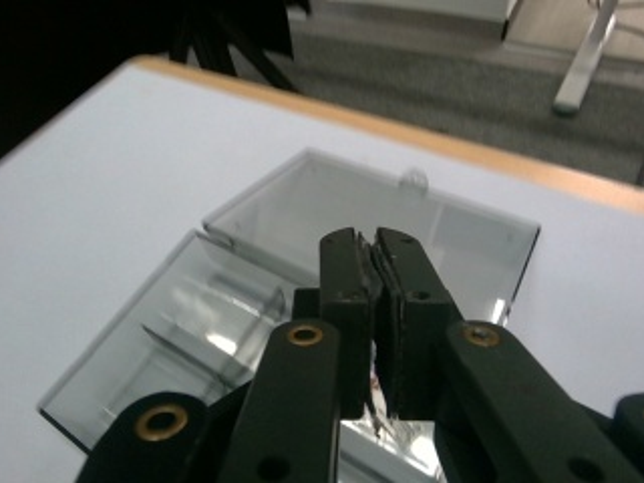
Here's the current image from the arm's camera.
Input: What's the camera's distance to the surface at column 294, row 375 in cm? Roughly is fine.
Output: 6
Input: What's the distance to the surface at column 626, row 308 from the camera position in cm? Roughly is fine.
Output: 25
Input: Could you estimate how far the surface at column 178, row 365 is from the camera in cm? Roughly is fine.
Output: 27
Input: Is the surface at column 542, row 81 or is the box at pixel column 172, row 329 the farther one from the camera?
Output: surface at column 542, row 81
